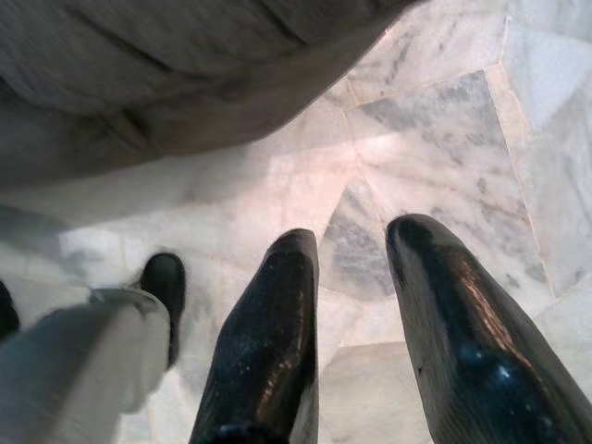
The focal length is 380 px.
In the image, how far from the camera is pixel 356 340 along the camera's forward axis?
0.705 metres

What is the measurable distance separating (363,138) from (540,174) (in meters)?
0.414

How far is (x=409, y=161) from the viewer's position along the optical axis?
0.730 meters

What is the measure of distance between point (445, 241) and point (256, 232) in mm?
599

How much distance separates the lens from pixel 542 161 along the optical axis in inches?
31.49

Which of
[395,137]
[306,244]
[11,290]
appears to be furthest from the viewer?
[395,137]

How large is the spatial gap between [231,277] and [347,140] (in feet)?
1.089

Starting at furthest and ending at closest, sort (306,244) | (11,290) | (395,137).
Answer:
(395,137)
(11,290)
(306,244)

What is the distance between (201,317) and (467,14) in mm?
797

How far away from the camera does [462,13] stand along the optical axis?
0.762m

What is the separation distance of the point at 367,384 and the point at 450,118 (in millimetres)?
548

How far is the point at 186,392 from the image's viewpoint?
0.639 meters

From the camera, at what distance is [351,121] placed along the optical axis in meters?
0.705

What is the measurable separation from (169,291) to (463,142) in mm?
630

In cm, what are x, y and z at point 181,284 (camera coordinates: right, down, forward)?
(-19.2, 11.4, 62.8)

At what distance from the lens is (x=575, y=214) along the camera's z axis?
0.813 m

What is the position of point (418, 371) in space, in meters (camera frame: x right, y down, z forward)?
(0.027, 0.034, 0.081)

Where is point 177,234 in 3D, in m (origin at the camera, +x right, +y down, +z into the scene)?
(-0.203, 0.030, 0.640)

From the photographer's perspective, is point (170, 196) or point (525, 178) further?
point (525, 178)

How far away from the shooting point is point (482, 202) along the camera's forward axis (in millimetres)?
765

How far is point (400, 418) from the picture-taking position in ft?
2.366

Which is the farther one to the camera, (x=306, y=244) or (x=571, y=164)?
(x=571, y=164)

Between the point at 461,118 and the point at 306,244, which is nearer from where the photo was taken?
the point at 306,244
